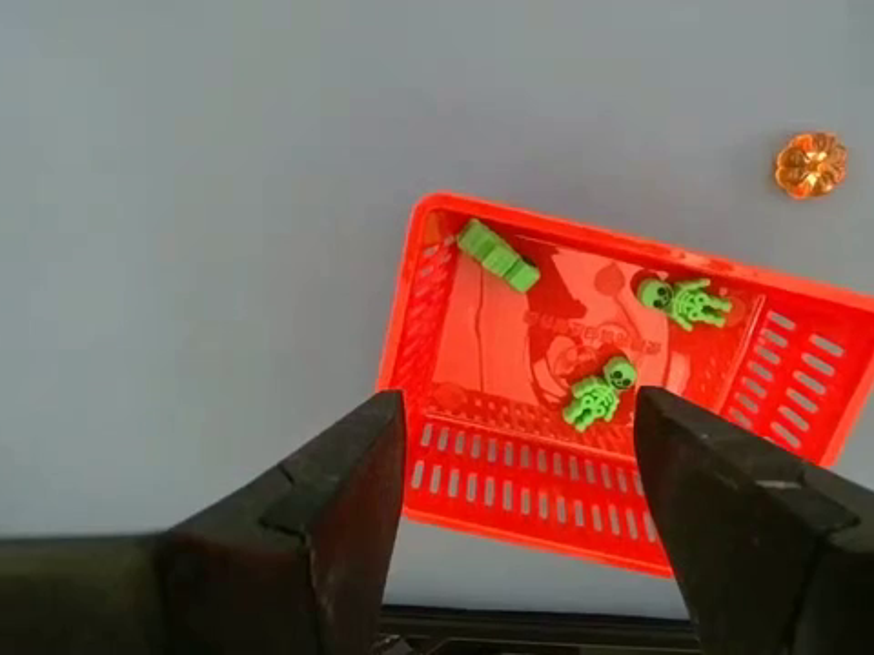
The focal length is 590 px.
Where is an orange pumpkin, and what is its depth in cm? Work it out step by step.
Position in the image: (811, 166)
Edge pixels: (809, 133), (809, 197)
Size in the image = 197 - 133 = 64 px
Real size: about 2.2 cm
Distance from the camera = focal length * real size / size in the image = 590 * 2.2 / 64 = 20.3 cm
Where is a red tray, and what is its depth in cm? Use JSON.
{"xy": [450, 366], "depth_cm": 24.4}
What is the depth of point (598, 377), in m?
0.238
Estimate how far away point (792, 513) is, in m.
0.065
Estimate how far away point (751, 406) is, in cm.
22.7
